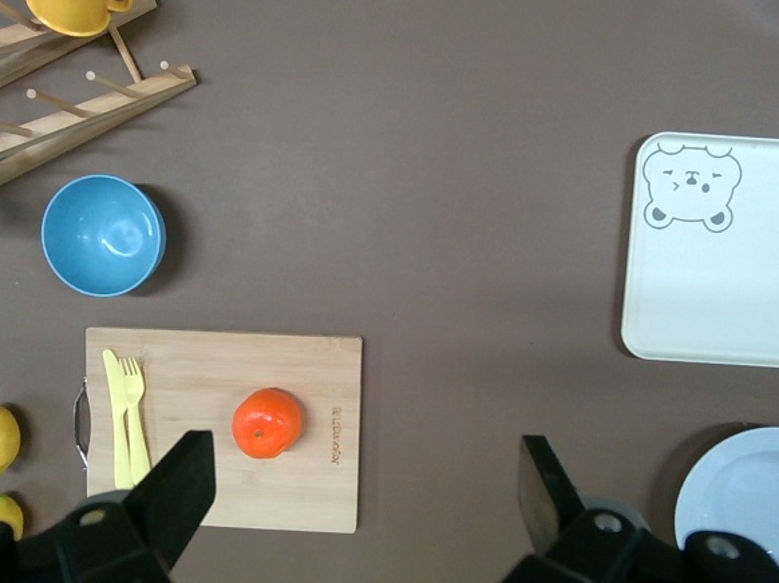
how far forward must the claw go to be level with the small round bright orange fruit
A: 384 mm
B: 1291 mm
C: 704 mm
D: 2367 mm
Answer: A
Can you confirm the small round bright orange fruit lies to the right of the end effector?
A: Yes
B: No
Answer: B
